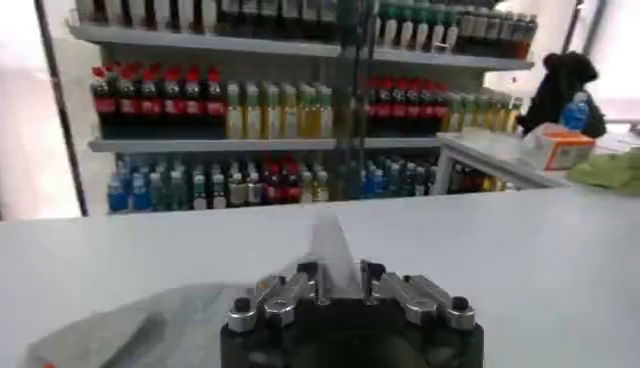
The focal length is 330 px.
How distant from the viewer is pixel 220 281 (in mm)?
387

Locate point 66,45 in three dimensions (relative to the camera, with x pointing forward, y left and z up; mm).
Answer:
(994, 767, 425)

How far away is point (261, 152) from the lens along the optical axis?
4.850 ft

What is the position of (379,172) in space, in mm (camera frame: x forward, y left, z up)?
(1484, -274, 57)

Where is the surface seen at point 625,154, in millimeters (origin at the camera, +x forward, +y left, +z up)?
(834, -781, 78)

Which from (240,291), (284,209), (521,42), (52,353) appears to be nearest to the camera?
(52,353)

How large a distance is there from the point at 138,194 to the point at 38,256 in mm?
859

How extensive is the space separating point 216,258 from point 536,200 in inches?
26.07

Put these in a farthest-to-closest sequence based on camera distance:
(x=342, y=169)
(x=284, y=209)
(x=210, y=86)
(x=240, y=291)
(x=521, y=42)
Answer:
(x=521, y=42)
(x=342, y=169)
(x=210, y=86)
(x=284, y=209)
(x=240, y=291)

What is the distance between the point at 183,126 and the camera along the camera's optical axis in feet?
3.990

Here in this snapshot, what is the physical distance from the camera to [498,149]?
1132 mm

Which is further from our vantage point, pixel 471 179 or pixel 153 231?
pixel 471 179

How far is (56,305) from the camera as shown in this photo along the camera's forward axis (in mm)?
332

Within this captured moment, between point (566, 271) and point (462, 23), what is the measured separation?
50.43 inches

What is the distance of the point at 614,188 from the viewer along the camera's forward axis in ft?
2.647

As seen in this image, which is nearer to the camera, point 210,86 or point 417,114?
point 210,86

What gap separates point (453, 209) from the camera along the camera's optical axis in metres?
0.618

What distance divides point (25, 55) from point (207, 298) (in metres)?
1.776

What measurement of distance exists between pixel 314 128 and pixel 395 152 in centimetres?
52.3

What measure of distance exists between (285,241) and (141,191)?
0.945 m

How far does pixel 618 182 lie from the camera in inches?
31.62

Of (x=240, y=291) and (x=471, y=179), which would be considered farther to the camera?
(x=471, y=179)

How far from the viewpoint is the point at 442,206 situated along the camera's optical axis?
0.628 m
